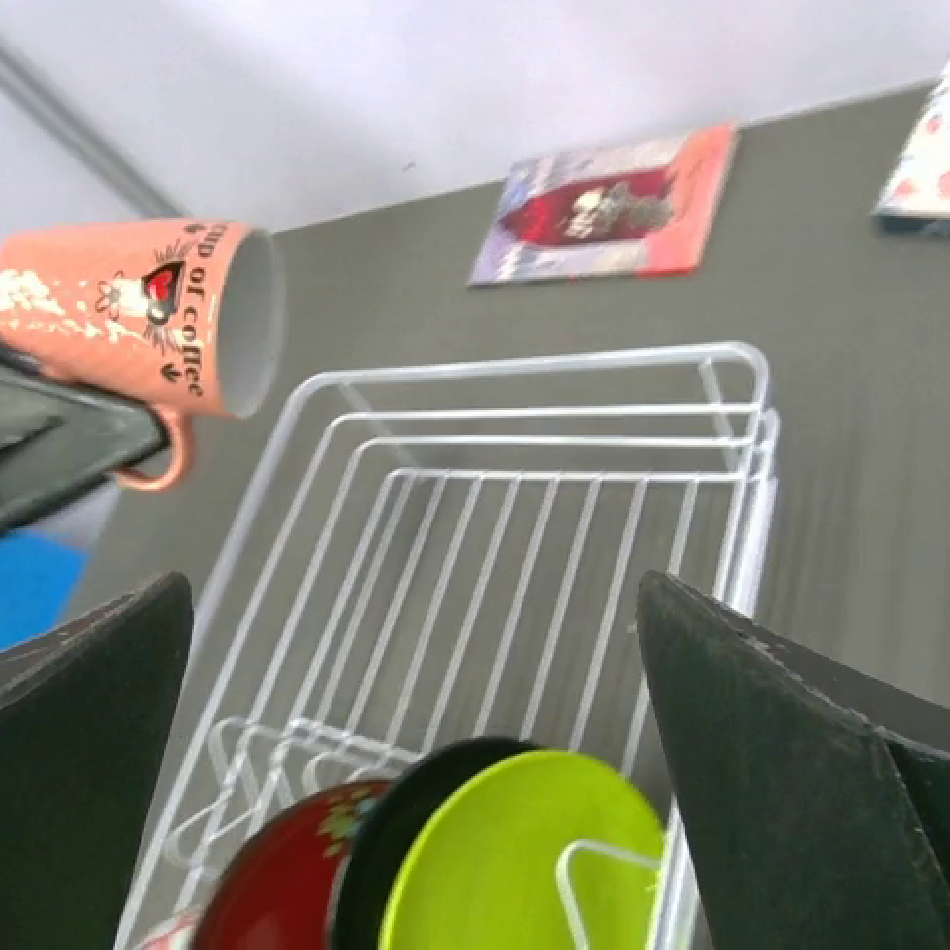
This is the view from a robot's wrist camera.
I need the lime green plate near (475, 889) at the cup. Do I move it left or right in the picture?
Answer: left
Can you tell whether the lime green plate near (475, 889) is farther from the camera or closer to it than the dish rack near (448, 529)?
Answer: closer
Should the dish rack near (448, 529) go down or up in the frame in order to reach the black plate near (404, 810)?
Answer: down
